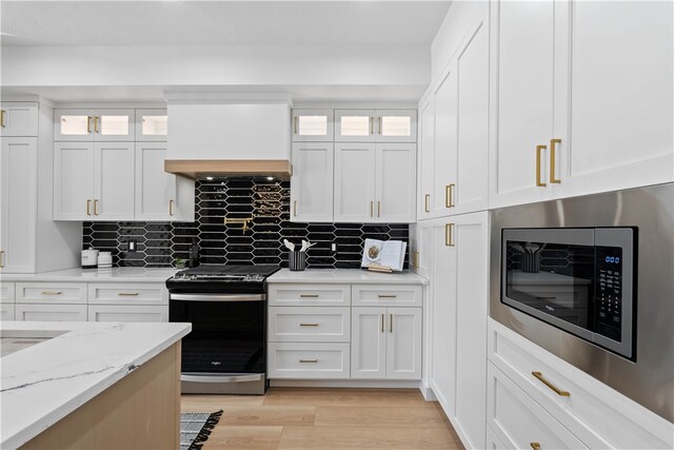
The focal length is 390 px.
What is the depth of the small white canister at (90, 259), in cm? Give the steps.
Opposite edges: (90, 247), (90, 268)
Actual size ~ 18.8 cm
Size in the image = 268 - 247 = 21 px
Distance = focal length * actual size / size in the image = 390 * 18.8 / 21 = 349.1 cm
